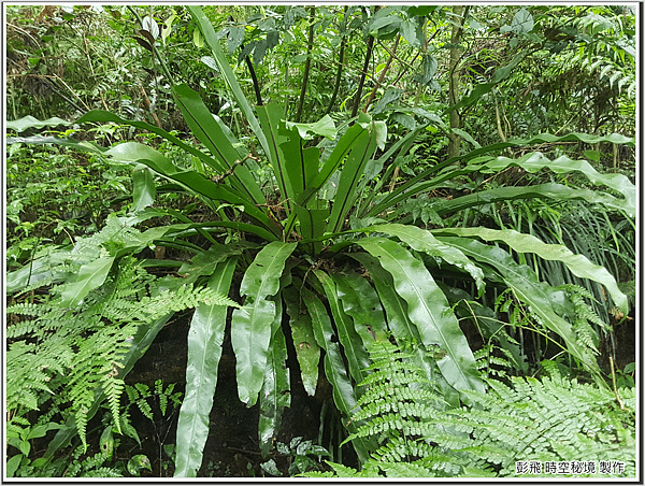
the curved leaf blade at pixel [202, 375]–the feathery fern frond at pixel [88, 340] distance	236 millimetres.
